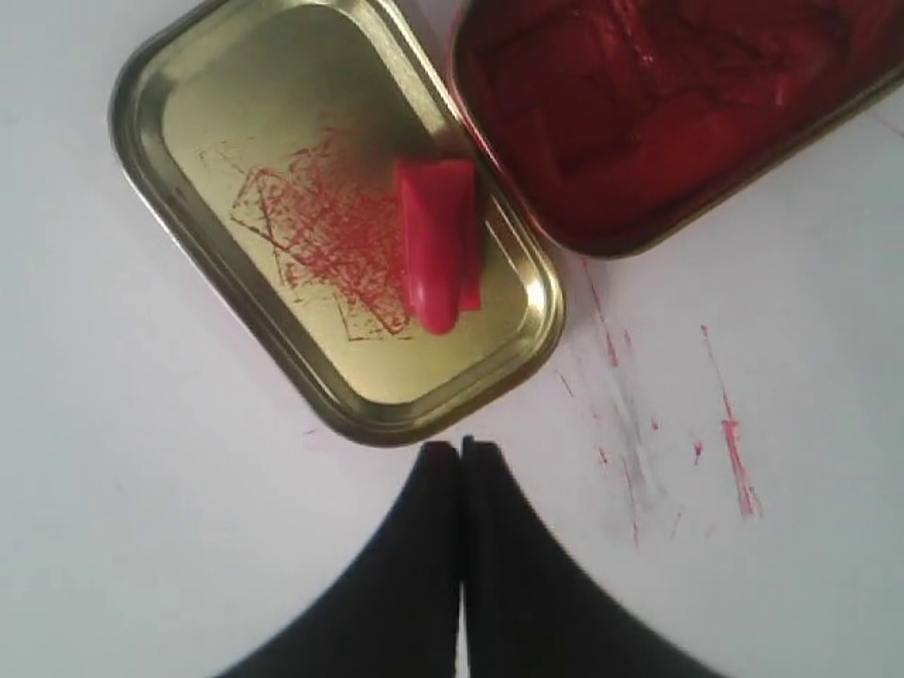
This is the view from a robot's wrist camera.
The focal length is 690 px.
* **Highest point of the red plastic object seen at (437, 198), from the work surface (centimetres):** 3.8
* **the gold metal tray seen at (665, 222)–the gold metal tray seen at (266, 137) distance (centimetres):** 11.7
